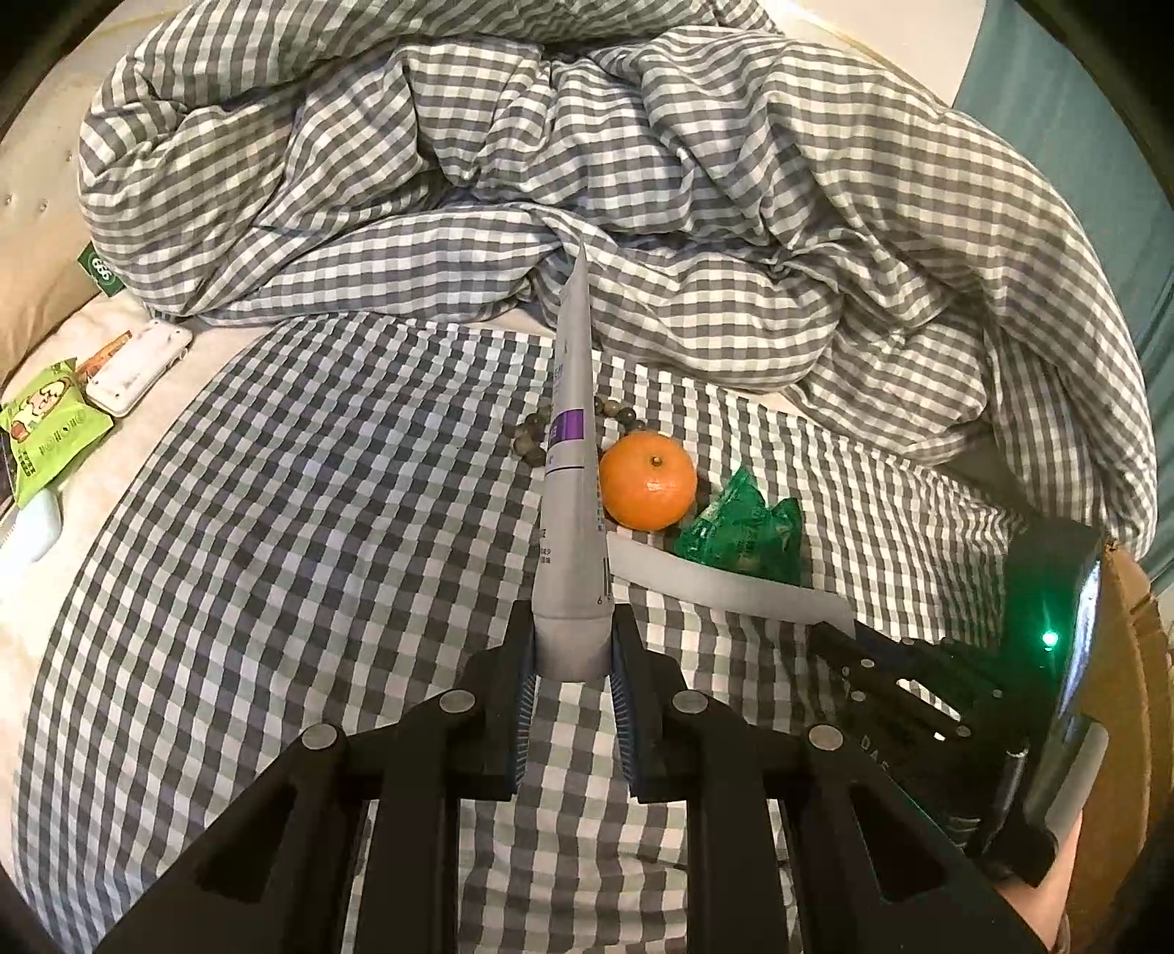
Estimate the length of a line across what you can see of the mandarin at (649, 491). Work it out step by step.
True size ~ 5.6 cm
Opposite edges: (646, 430), (652, 532)
Size in the image = sqrt((652 - 646)**2 + (532 - 430)**2) = 102 px
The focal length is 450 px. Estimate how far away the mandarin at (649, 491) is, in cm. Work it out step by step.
Distance from the camera = focal length * true size / size in the image = 450 * 5.6 / 102 = 24.7 cm
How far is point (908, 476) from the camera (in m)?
0.33
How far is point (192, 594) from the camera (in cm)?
16.8
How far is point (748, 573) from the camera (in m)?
0.23
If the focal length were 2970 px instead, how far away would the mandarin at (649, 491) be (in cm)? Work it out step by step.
Distance from the camera = focal length * true size / size in the image = 2970 * 5.6 / 102 = 163.1 cm
